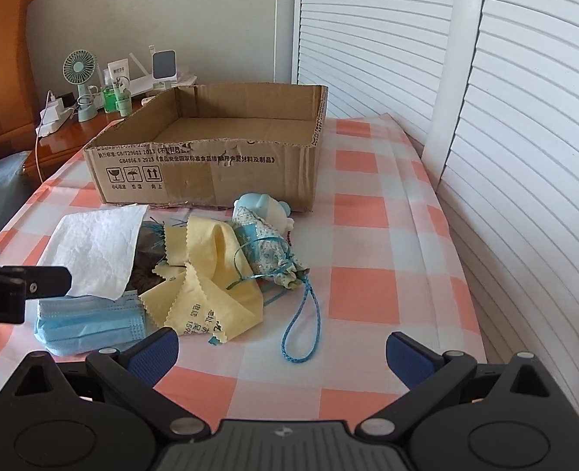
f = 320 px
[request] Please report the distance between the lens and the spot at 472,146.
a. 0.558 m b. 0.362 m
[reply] b
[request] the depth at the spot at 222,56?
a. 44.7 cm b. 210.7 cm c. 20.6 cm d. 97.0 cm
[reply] d
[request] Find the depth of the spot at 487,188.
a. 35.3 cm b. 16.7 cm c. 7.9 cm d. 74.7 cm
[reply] a
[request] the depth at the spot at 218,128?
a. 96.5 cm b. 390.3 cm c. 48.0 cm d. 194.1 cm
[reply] c
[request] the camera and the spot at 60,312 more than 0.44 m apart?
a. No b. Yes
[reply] a
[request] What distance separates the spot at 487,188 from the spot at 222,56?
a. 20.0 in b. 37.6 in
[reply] b
